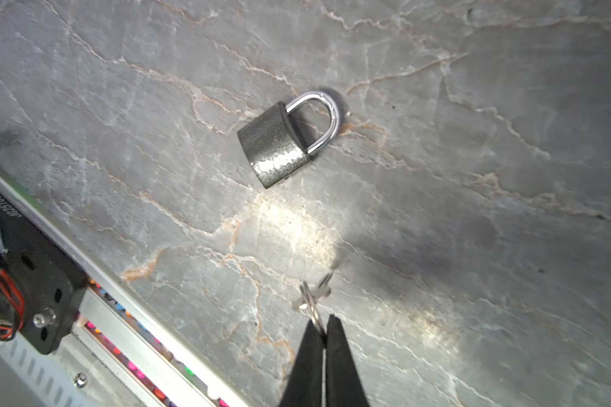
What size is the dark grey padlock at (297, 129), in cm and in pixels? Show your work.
Actual size ≈ 5.0 cm
Opposite edges: (249, 161), (336, 104)
Apparent size = √((336 - 249)² + (161 - 104)²) = 104 px
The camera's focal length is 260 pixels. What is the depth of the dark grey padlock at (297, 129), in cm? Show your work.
Distance = focal length · actual size / apparent size = 260 · 5.0 / 104 = 12.5 cm
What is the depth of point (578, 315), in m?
0.11
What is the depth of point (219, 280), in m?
0.16
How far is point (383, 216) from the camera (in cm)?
12.9
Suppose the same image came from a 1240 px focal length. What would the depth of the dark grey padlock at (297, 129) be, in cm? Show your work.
Distance = focal length · actual size / apparent size = 1240 · 5.0 / 104 = 59.6 cm
